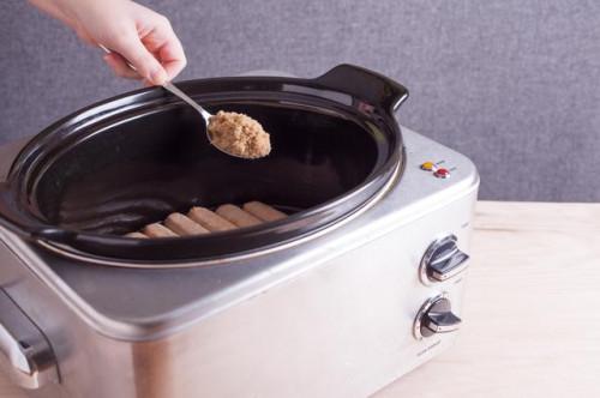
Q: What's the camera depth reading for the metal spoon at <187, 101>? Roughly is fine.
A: Roughly 42 inches.
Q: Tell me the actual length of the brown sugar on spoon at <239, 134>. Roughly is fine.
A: Roughly 2 inches.
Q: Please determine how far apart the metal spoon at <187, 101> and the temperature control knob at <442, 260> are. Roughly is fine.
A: Roughly 10 inches.
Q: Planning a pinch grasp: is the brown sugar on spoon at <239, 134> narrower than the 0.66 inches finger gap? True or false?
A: False.
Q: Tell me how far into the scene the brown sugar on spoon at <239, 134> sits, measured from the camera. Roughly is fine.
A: Roughly 42 inches.
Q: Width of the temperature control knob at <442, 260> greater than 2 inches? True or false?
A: False.
